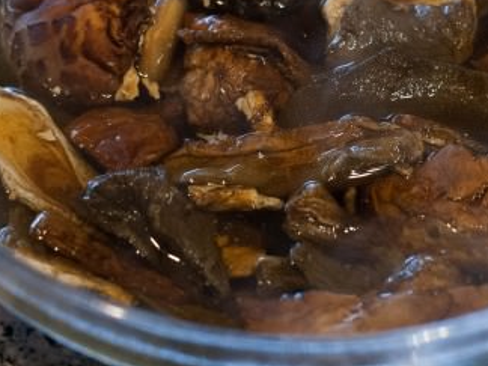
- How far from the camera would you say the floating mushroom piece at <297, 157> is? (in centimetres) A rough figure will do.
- 33 cm
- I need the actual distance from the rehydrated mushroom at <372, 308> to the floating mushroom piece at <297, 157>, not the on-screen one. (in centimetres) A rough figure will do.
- 4 cm
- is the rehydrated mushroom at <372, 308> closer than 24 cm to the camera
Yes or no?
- no
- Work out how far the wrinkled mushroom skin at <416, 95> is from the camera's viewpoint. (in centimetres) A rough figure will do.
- 34 cm
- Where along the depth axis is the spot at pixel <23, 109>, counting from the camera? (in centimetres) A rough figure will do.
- 35 cm
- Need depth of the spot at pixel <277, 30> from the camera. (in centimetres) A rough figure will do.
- 36 cm
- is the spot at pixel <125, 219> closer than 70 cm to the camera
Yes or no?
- yes
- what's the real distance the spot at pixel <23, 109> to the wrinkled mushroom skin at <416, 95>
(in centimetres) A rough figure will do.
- 8 cm
